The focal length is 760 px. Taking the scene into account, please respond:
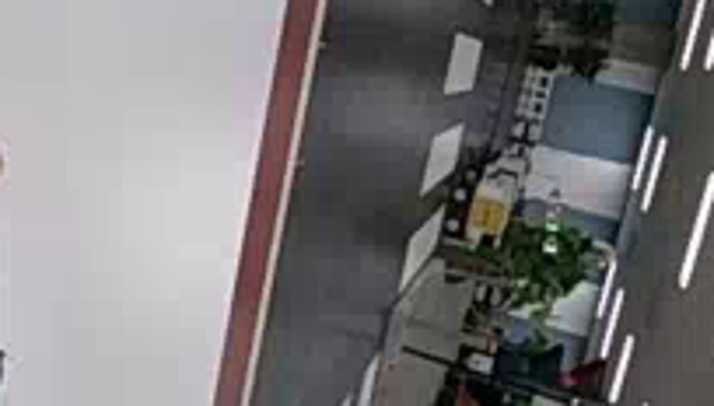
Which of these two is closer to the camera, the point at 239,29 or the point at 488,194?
the point at 239,29

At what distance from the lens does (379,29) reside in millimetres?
4143

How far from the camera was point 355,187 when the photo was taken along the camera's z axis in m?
4.427

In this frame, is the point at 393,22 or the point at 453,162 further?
the point at 453,162

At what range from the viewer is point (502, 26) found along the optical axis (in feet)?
31.263

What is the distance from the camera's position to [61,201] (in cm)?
35.6

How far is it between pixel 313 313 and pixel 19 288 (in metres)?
3.923

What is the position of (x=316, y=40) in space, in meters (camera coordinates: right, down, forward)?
(-0.173, -0.684, 3.137)

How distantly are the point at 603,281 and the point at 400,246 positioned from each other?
722.0cm

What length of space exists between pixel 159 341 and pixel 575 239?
9.665m

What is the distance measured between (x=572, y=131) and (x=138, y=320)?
13522 millimetres

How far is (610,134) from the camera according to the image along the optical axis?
1328.2 cm

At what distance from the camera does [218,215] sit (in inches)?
21.28

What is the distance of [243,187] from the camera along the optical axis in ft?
1.884

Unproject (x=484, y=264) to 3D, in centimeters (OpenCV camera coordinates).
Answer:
(145.5, 69.3, 895.2)

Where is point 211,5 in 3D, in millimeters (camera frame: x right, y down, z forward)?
(-89, -121, 451)

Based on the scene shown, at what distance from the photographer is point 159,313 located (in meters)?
0.492

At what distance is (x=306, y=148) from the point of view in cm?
338.5

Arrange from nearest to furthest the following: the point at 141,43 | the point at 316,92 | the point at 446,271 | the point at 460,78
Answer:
the point at 141,43 → the point at 316,92 → the point at 460,78 → the point at 446,271

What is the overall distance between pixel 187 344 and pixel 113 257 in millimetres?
147

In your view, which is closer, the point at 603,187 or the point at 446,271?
the point at 446,271

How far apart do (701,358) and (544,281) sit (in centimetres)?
240.3

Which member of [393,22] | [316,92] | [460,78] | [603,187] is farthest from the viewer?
[603,187]
